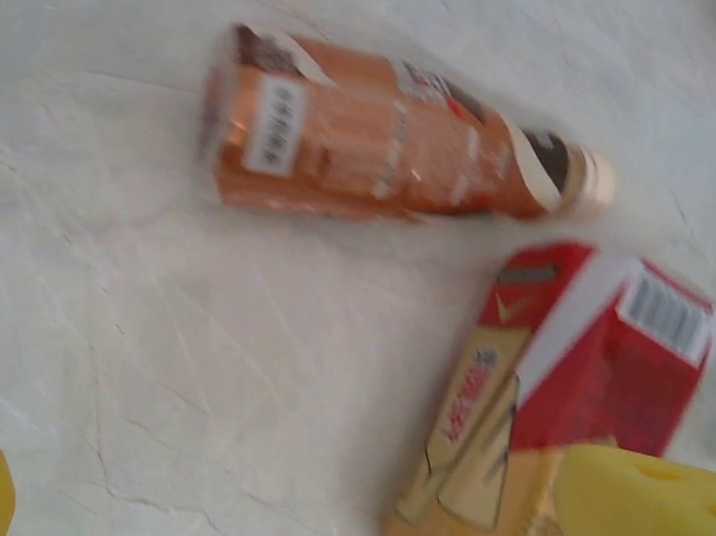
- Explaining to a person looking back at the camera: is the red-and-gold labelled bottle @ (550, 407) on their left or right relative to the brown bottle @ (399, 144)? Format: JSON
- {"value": "left"}
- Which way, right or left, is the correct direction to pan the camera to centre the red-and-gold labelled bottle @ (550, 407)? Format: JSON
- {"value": "right"}
